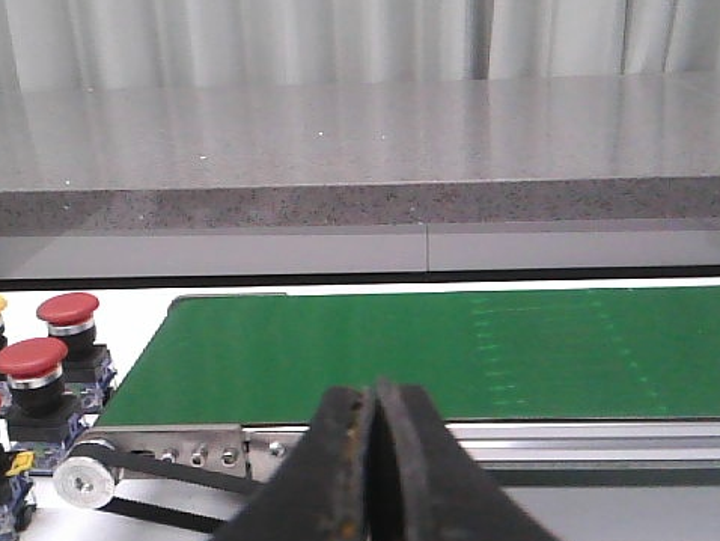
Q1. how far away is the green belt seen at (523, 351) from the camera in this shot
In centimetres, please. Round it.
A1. Estimated at 41 centimetres.

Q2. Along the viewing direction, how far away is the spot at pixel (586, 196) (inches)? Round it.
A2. Roughly 25 inches from the viewpoint.

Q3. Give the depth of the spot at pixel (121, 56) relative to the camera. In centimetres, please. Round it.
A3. Approximately 124 centimetres.

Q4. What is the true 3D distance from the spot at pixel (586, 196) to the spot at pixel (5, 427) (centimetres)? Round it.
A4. About 47 centimetres, straight-line.

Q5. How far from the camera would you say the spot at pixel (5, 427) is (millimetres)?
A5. Approximately 459 millimetres.

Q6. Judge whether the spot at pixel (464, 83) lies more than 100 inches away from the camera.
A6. no

